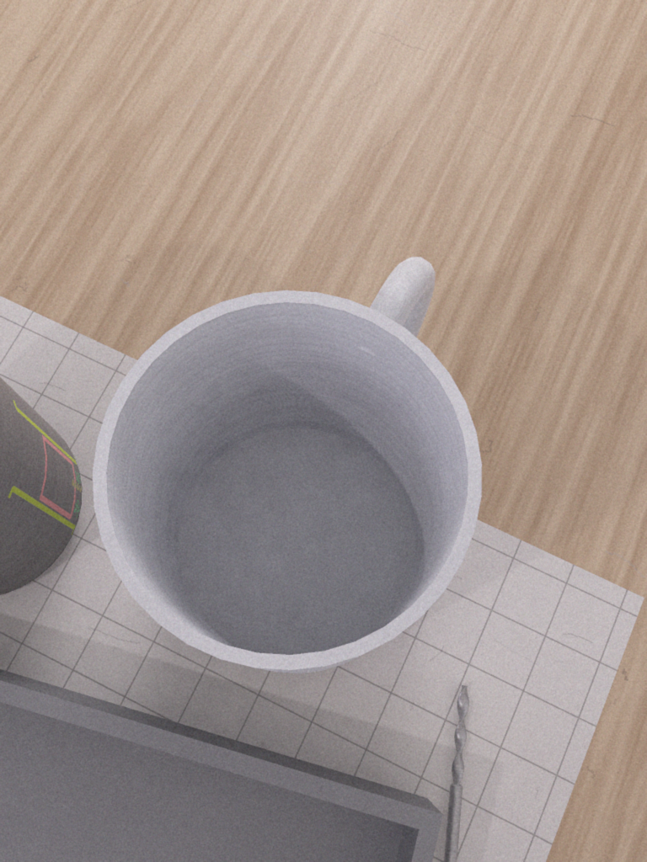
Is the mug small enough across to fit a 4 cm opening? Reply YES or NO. NO
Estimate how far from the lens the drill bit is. ~27.2 cm
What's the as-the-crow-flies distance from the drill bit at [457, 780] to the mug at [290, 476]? ~11.1 cm
